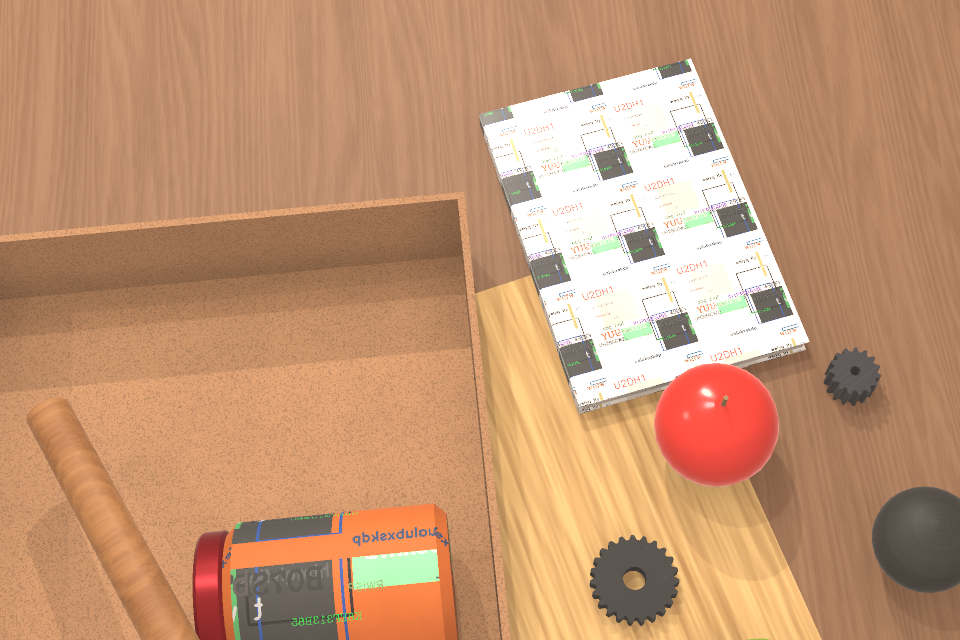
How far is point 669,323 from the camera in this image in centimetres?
87.1

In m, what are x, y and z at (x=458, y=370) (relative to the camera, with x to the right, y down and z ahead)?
(-0.013, 0.030, 0.872)

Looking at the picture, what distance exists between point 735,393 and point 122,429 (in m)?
0.35

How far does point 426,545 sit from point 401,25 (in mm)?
386

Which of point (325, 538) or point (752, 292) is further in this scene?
point (752, 292)

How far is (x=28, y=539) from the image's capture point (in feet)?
2.74

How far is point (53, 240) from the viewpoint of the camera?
83.6 centimetres

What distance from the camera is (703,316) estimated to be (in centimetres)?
87.2

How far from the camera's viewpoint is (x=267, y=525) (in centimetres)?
76.5

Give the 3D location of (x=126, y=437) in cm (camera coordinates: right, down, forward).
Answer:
(-20.5, 6.8, 85.9)

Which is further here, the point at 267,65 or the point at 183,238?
the point at 267,65

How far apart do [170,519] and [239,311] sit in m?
0.13

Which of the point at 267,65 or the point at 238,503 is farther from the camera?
the point at 267,65

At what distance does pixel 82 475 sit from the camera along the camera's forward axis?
0.78 m

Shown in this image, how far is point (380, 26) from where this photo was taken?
0.98 meters

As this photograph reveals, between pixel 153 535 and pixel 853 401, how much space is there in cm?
40.7

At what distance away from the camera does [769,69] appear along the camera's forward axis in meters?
0.96

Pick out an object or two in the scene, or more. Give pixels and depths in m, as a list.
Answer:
- ball (919,539): 0.774 m
